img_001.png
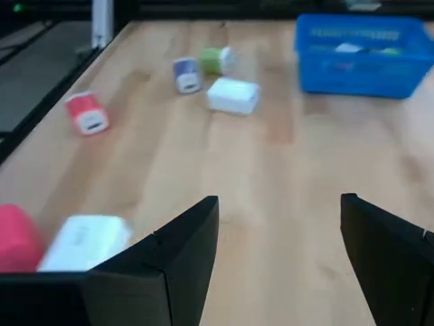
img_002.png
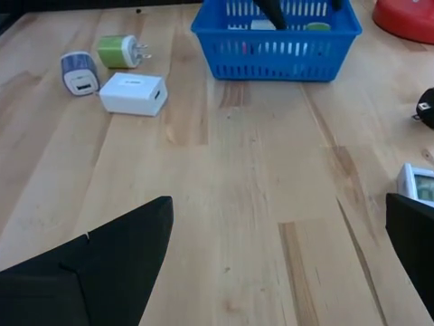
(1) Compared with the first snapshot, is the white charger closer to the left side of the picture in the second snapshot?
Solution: yes
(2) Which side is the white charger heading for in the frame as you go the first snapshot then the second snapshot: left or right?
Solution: left
